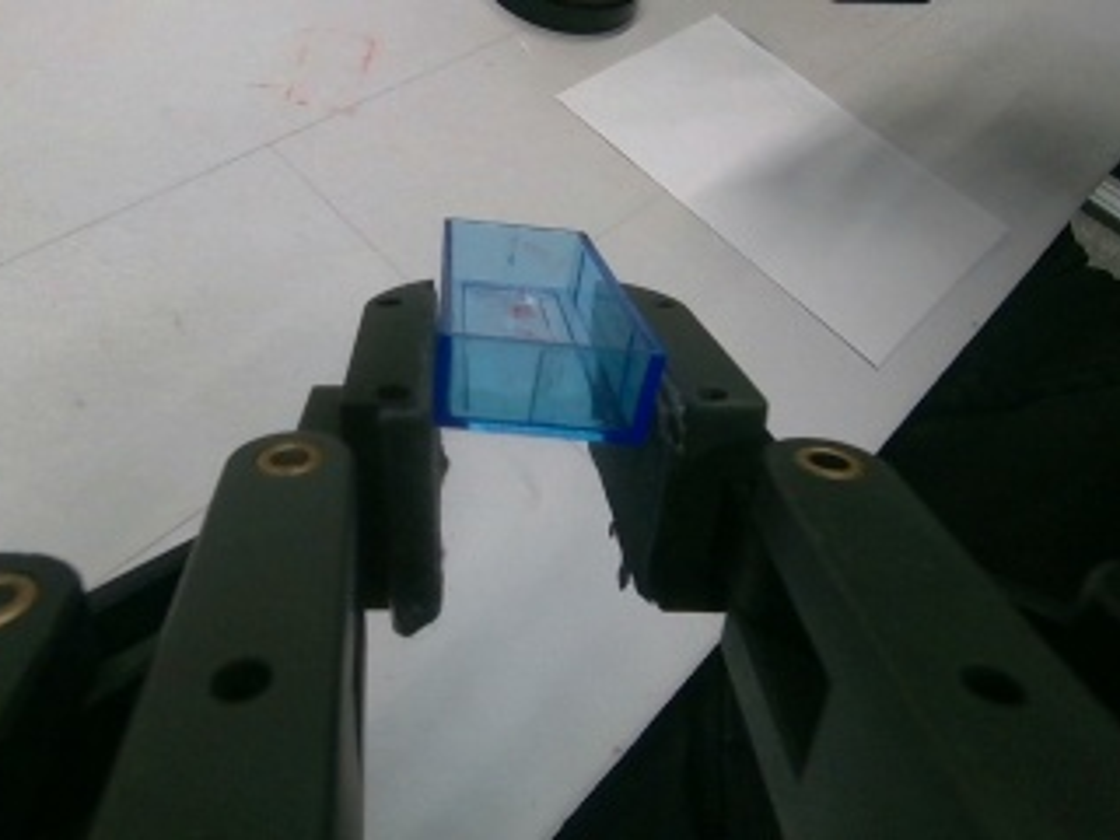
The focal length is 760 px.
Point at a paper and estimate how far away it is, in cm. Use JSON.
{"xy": [859, 232], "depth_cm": 27.5}
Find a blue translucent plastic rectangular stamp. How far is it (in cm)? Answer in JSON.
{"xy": [551, 358], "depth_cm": 9.6}
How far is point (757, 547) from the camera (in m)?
0.084
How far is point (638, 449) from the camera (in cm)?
10.0
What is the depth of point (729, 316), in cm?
24.4
